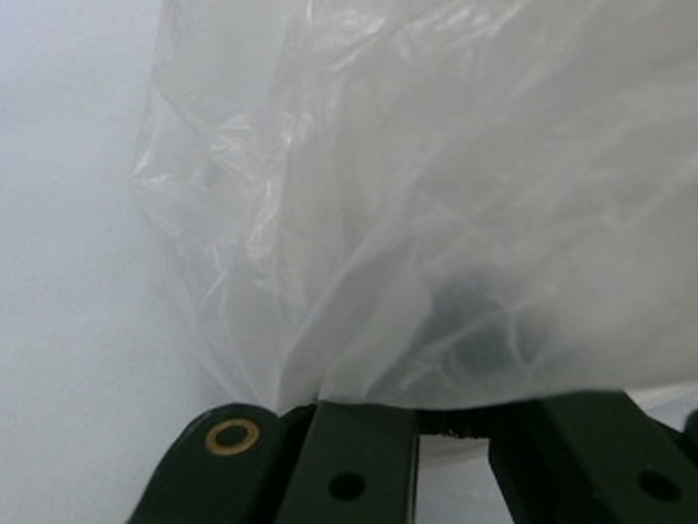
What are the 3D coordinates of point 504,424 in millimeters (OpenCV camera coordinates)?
(25, 26, 75)

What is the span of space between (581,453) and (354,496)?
1.00 inches

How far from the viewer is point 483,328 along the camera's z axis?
0.250 feet

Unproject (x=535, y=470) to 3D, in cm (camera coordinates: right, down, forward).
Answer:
(2.7, 3.0, 6.6)

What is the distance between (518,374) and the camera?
0.076m

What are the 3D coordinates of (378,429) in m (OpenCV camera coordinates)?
(0.004, 0.021, 0.059)

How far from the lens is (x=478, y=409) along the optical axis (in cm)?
8.0

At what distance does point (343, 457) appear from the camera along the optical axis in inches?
2.12

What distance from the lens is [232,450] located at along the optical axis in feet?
0.191

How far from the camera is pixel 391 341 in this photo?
75 millimetres

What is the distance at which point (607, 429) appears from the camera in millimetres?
52

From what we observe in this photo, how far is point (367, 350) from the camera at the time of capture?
7.5cm

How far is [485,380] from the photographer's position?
0.252 ft
